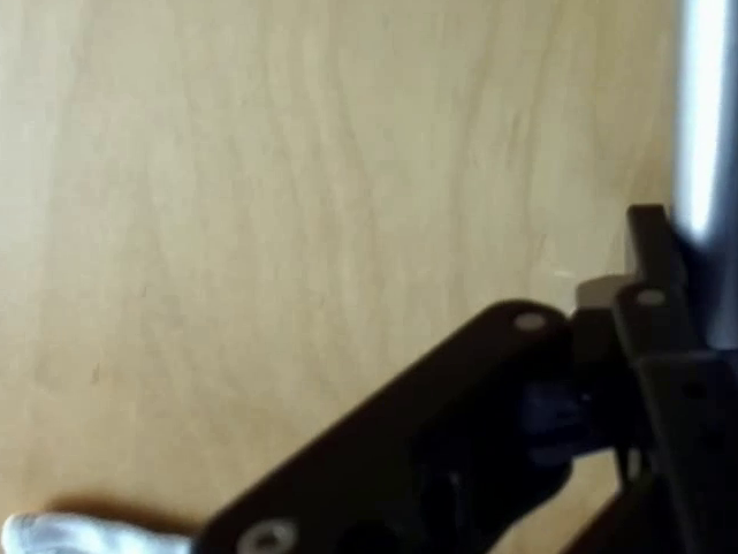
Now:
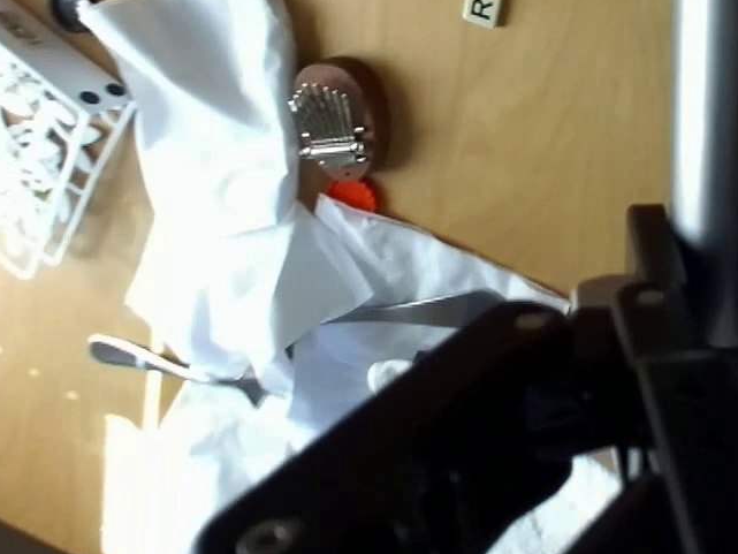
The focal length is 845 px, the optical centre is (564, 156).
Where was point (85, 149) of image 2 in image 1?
out of view
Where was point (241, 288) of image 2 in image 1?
out of view
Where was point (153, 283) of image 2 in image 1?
out of view
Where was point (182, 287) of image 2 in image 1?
out of view
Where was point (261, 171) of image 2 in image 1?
out of view
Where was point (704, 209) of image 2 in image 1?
moved
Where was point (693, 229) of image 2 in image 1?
moved
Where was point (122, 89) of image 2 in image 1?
out of view
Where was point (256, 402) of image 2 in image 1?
out of view
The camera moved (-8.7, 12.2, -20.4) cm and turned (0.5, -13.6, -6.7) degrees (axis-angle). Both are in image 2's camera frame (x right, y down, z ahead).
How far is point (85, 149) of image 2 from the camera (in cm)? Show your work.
Same point in image 1: out of view, so can't triangulate
Depth: about 55.5 cm
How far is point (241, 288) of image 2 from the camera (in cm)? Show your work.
Same point in image 1: out of view, so can't triangulate
Depth: about 50.1 cm
